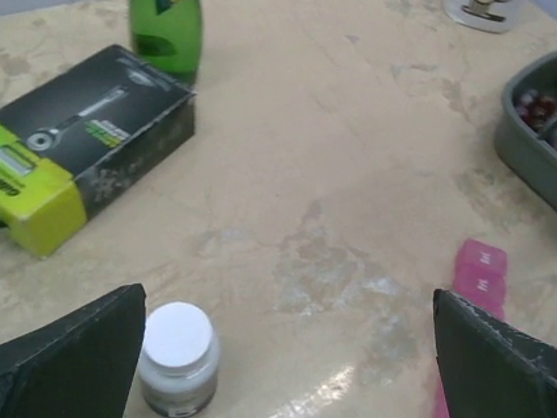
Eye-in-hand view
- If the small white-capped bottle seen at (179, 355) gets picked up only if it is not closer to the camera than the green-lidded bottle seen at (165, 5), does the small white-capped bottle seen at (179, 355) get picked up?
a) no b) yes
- a)
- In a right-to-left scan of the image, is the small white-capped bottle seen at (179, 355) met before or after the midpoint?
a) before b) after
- b)
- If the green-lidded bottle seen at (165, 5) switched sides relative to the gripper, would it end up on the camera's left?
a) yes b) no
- b)
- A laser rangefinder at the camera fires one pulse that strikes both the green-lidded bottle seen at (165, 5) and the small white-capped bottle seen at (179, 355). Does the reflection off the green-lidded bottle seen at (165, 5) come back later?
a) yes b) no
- a)
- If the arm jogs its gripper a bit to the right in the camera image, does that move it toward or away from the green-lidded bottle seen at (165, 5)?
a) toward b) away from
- b)
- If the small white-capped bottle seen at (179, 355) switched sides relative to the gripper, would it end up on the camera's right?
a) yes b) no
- a)
